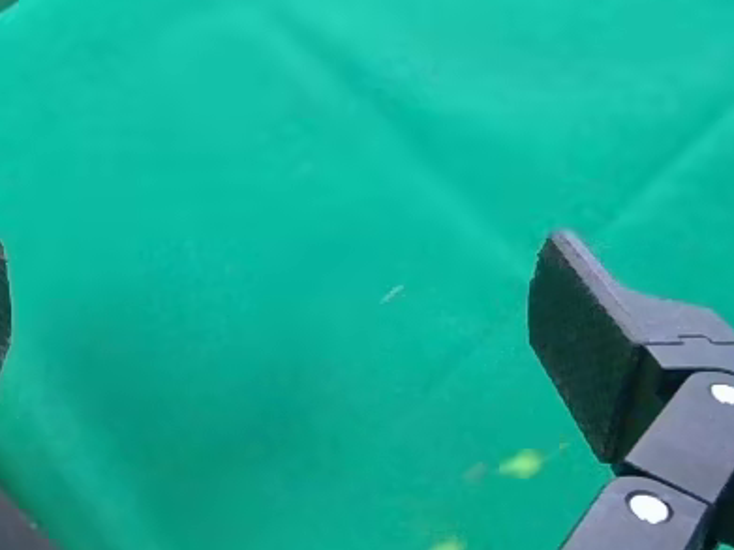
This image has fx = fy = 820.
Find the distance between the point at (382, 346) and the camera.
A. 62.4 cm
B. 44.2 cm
B
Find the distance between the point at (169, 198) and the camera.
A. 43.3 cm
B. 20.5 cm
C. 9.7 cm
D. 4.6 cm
A
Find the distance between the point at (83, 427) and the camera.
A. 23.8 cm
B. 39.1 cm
B
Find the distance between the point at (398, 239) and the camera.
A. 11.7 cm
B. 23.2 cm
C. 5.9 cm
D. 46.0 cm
D
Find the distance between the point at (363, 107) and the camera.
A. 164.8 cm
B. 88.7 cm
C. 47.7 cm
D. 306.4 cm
C
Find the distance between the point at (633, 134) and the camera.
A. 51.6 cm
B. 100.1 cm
A
